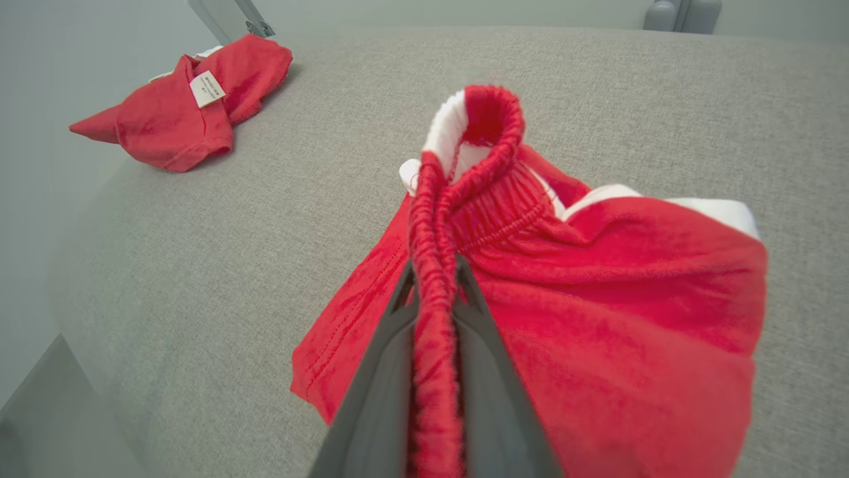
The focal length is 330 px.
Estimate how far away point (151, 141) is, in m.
0.31
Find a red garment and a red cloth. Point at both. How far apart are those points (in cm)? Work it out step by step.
Red garment: pixel (623, 289), depth ≈ 12.8 cm
Red cloth: pixel (172, 133), depth ≈ 30.7 cm
Gap across the image ≈ 34.5 cm
Depth gap = 30.7 - 12.8 = 17.9 cm
Distance = sqrt(gap across the image^2 + depth gap^2) = sqrt(34.5^2 + 17.9^2) = 38.9 cm
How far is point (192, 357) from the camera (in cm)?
21.6
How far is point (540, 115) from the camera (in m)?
0.23
